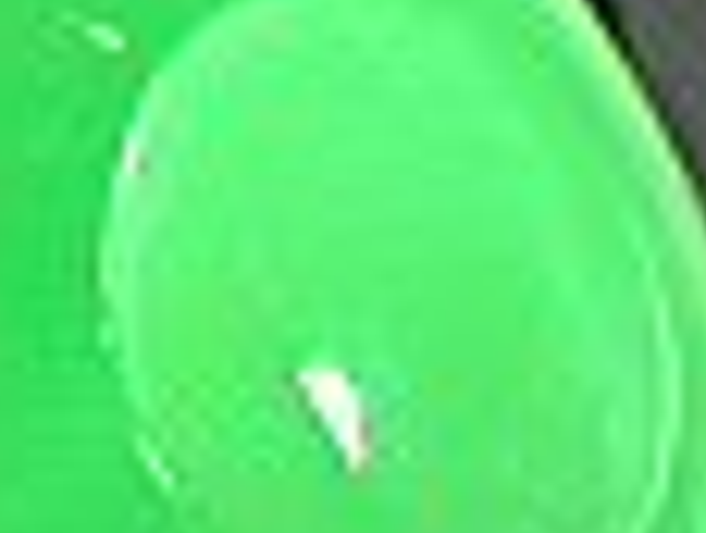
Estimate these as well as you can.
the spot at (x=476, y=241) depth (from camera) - 16.0 cm
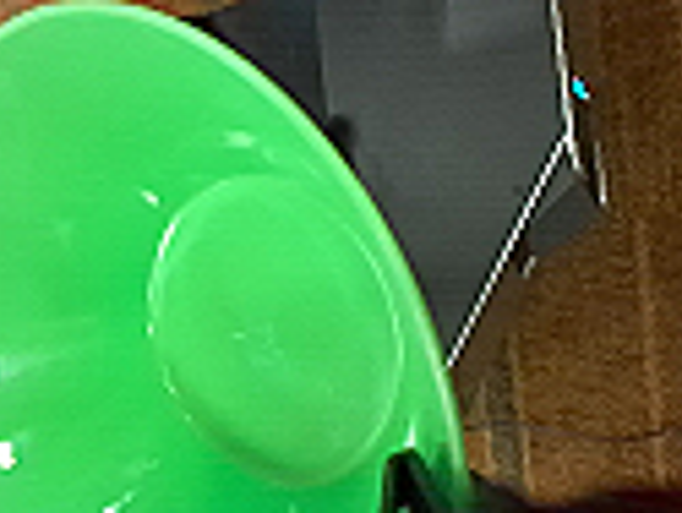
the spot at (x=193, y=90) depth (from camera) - 13.9 cm
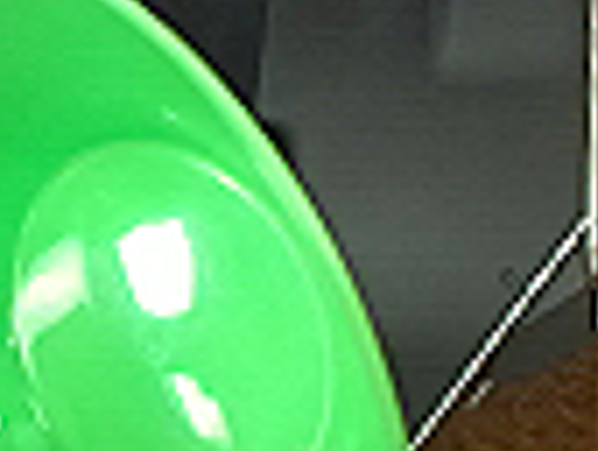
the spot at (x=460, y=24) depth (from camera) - 43.9 cm
